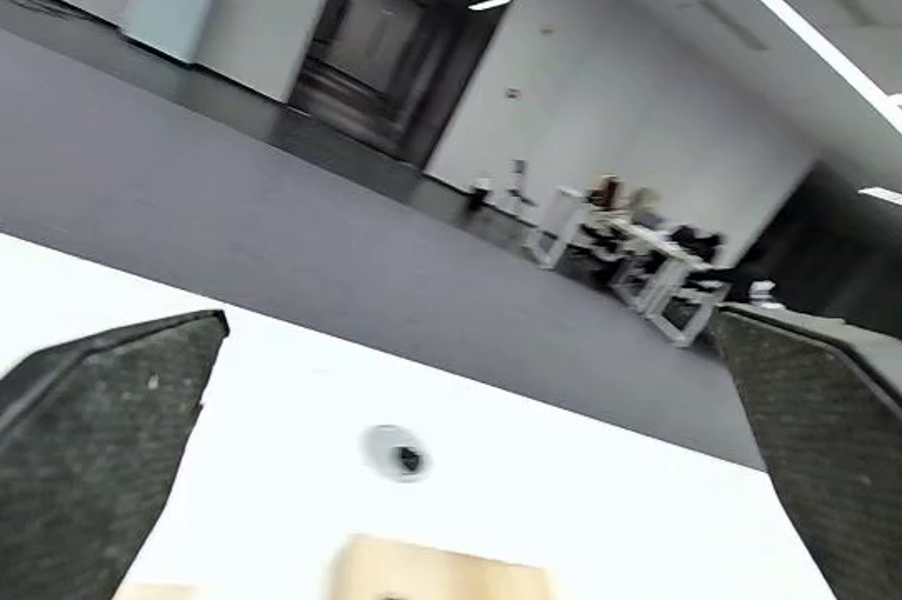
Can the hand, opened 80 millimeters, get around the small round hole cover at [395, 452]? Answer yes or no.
Yes.
